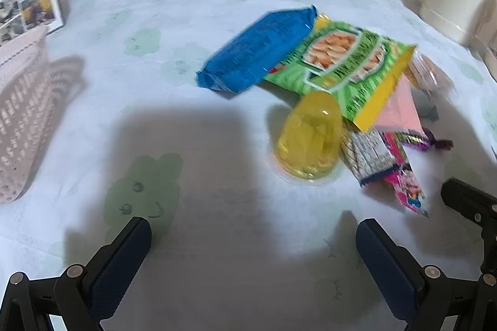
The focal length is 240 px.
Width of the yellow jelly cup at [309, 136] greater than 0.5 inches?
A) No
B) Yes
B
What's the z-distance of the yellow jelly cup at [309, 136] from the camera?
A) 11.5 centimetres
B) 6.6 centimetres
A
